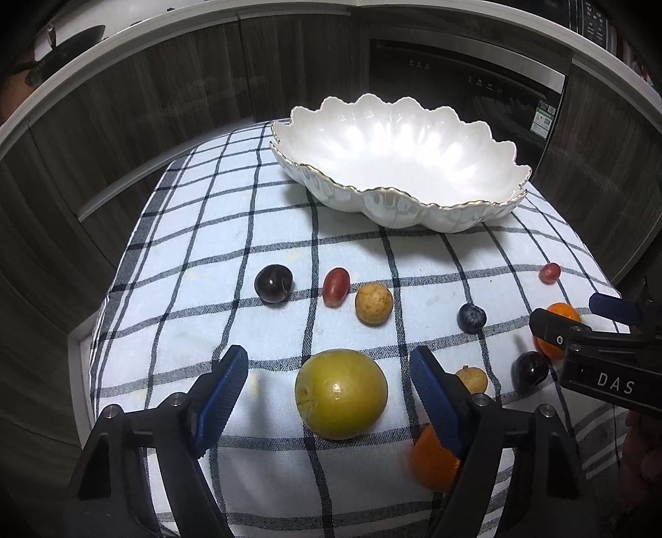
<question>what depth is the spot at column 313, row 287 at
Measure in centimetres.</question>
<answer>19.0cm</answer>
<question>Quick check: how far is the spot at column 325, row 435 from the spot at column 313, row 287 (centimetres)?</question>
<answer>10.9cm</answer>
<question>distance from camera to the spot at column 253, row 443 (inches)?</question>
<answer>4.8in</answer>
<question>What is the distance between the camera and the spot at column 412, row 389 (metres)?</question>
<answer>0.141m</answer>
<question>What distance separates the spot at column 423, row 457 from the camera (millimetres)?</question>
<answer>96mm</answer>
